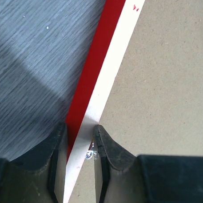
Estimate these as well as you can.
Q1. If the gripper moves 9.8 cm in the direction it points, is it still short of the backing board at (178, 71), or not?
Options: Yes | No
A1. No

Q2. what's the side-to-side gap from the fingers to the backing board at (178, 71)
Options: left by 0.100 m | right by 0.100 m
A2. right by 0.100 m

